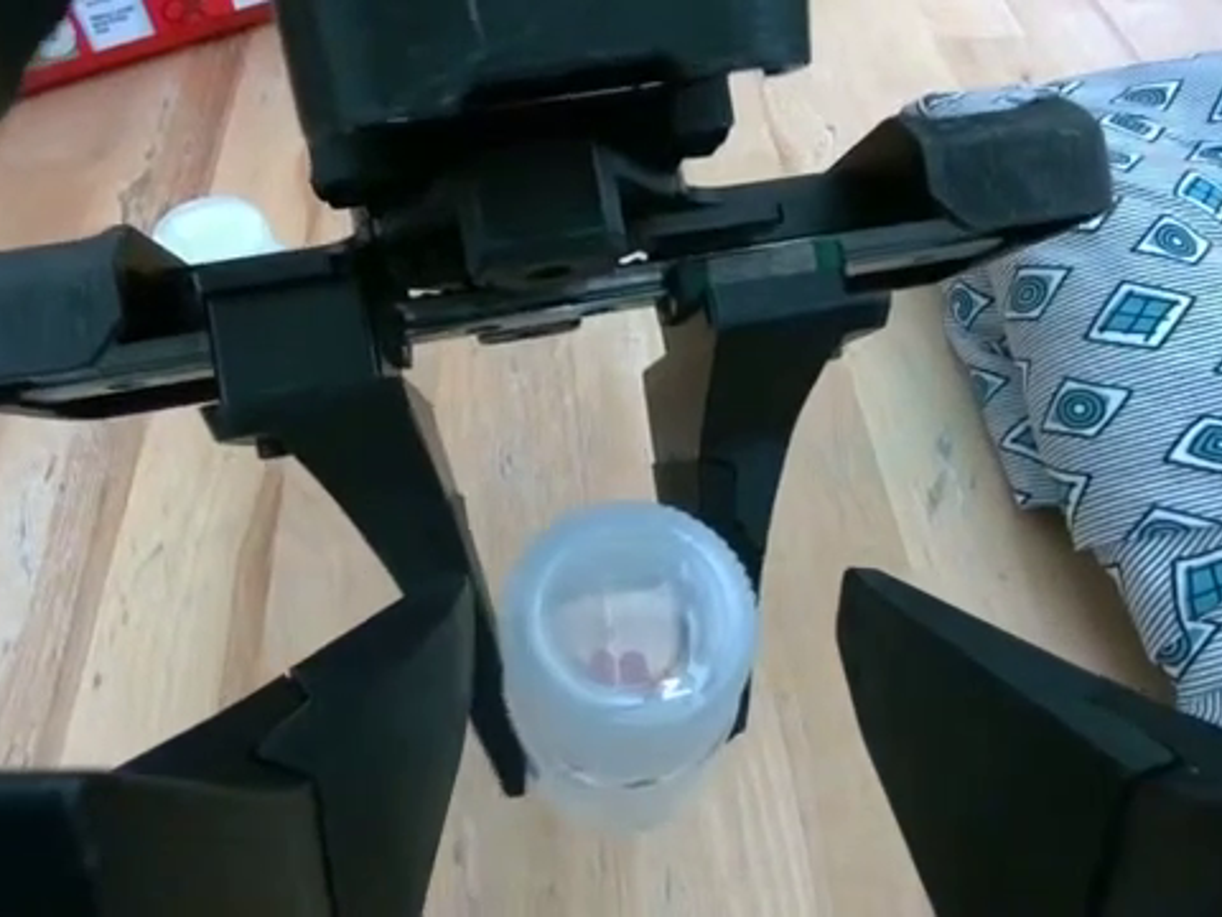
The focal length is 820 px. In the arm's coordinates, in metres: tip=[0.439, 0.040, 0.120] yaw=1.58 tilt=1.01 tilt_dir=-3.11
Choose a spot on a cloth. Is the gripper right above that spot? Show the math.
Cloth: pixel (1167, 340)
Going straight down, the gripper lands at: (652, 604)
Offset right in the picture ≈ 0.143 m
Offset up in the picture ≈ 0.106 m
Picture right, in the arm's axes = (cos(yaw), sin(yaw)) = (cos(1.58), sin(1.58)) = (-0.009, 1.000)
Picture up, in the arm's axes = (-sin(yaw), cos(yaw)) = (-1.000, -0.009)
Move = offset right × picture right + offset up × picture up = 0.143 × (-0.009, 1.000) + 0.106 × (-1.000, -0.009) = (-0.107, 0.142) m
Goal = tip + move = (0.439, 0.040) + (-0.107, 0.142) = (0.332, 0.182) m
Distance to move = √((-0.107)² + 0.142²) = 0.178 m
Lined up (within 0.02 m)? 0.178 ≥ 0.02, so no
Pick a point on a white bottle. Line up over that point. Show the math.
White bottle: pixel (630, 599)
Going straight down, the gripper lands at: (652, 604)
Offset right in the picture ≈ -0.004 m
Offset up in the picture ≈ -0.002 m
Picture right, in the arm's axes = (cos(yaw), sin(yaw)) = (cos(1.58), sin(1.58)) = (-0.009, 1.000)
Picture up, in the arm's axes = (-sin(yaw), cos(yaw)) = (-1.000, -0.009)
Move = offset right × picture right + offset up × picture up = -0.004 × (-0.009, 1.000) + (-0.002) × (-1.000, -0.009) = (0.002, -0.004) m
Goal = tip + move = (0.439, 0.040) + (0.002, -0.004) = (0.441, 0.036) m
Distance to move = √(0.002² + (-0.004)²) = 0.004 m
Lined up already (within 0.02 m)? 0.004 < 0.02, so yes
